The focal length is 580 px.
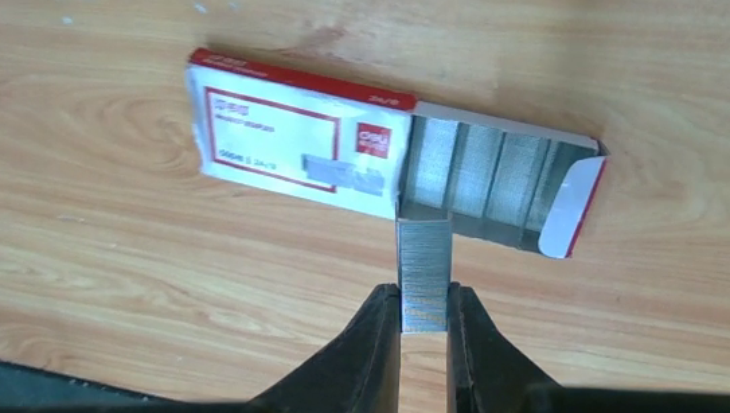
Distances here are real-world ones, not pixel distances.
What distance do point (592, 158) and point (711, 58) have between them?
3.8cm

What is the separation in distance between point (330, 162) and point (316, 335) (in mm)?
98

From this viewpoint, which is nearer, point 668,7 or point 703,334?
point 668,7

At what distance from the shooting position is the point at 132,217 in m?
0.239

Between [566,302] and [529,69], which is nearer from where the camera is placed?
[529,69]

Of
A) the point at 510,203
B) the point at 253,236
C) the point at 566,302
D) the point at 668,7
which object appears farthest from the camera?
the point at 253,236

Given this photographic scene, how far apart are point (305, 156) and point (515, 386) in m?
0.115

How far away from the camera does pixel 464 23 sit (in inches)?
6.03

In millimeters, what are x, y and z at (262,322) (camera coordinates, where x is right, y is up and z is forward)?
(-43, -50, 253)

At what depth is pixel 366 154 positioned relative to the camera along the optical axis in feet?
0.565

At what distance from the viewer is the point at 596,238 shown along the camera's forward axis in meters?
0.177

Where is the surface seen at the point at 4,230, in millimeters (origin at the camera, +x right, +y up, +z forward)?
(-158, -11, 269)

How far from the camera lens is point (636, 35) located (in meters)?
0.141

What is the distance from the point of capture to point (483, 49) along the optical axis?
15.5 cm

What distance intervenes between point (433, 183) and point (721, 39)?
84mm

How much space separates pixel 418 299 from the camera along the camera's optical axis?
0.446 feet

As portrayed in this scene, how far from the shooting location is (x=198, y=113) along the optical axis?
0.598 ft

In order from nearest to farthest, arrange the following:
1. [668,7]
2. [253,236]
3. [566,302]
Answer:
[668,7]
[566,302]
[253,236]

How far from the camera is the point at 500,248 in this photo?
7.54 inches

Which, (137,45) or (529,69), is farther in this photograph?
(137,45)

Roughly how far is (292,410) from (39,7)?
176mm

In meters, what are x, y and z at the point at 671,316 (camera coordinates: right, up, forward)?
(0.104, -0.037, 0.185)

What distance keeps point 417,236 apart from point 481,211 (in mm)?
47
